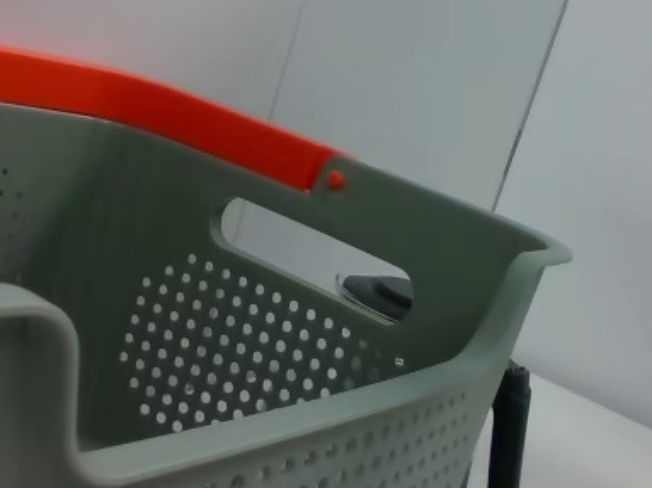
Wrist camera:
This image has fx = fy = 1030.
how much further back is point <228, 80> compared to point <390, 429>
Report lengths in mm.
Answer: About 287 mm
how much further back is point <167, 51> compared to point <19, 41>
Report lengths in mm.
Answer: About 78 mm
how much further back is point <140, 254> compared to point <445, 463>
Report lengths in mm.
Answer: About 146 mm
distance from point <228, 80> to point <14, 446>? Report lengths in mm.
Answer: About 431 mm
Need depth of point <14, 446> from the camera. Report lengths in mm.
Answer: About 177 mm
Please give distance of point <140, 254> from point <19, 41>. Report lengths in mm.
Answer: About 115 mm
How far off is point <390, 429> from point <167, 51>? Report lengths in mm.
Answer: About 302 mm
